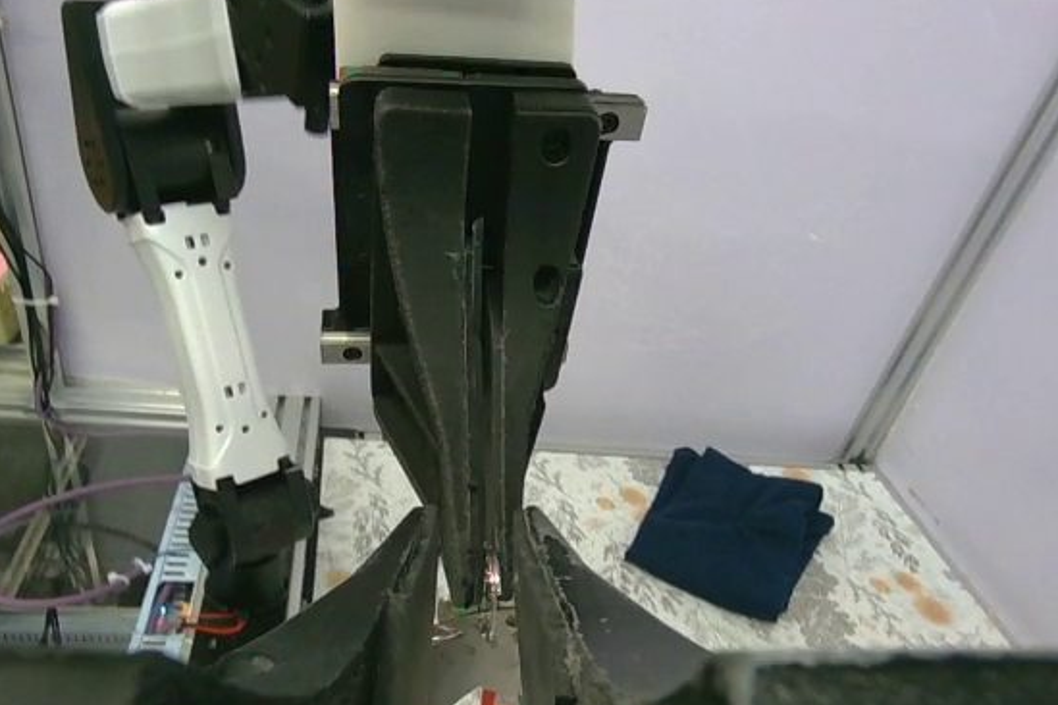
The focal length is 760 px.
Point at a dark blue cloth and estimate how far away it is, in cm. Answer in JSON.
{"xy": [733, 534], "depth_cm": 77.5}
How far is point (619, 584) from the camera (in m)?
0.740
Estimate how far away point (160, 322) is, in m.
0.824
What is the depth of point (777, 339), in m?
0.926
